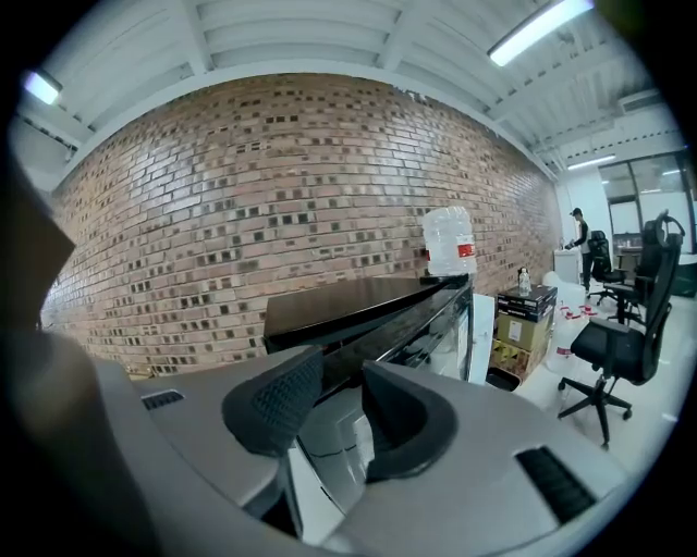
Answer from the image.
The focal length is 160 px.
Question: Checking: how far is the point at x=413, y=192 from my camera right now?
Answer: 89.0 centimeters

Question: Checking: how far is the point at x=355, y=189 from my camera right now?
Answer: 80.5 centimeters

Question: Checking: how far is the point at x=416, y=256 from my camera right now?
Answer: 90.2 centimeters

Question: Checking: how far is the point at x=417, y=145 from my camera right now?
Answer: 89.9 centimeters

Question: Checking: how far is the point at x=254, y=267 from my camera right now?
Answer: 70.1 centimeters

Question: Checking: how far is the point at x=291, y=207 from my camera right now?
Answer: 73.2 centimeters

Question: The point at x=480, y=325 is how far from the camera?
Answer: 64.2 centimeters

Question: What distance is there between the point at x=417, y=145 and the point at x=355, y=189?
Answer: 62.2 centimeters

